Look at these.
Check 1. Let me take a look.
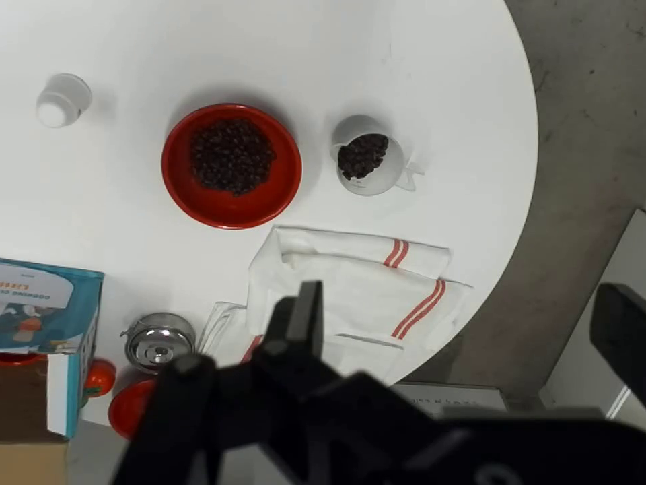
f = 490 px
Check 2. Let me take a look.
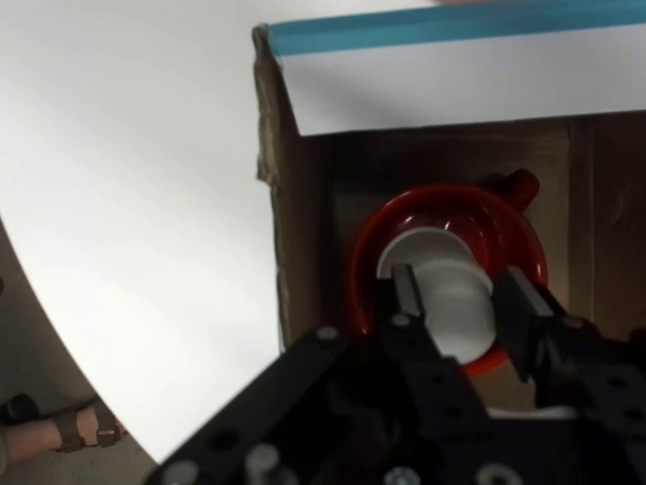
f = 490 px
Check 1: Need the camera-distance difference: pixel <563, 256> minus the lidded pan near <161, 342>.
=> ~745mm
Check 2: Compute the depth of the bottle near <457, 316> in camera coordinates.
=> ~160mm
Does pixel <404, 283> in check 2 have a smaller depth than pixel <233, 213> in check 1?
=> Yes
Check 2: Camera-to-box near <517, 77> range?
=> ~140mm
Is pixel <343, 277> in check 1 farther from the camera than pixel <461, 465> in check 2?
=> Yes
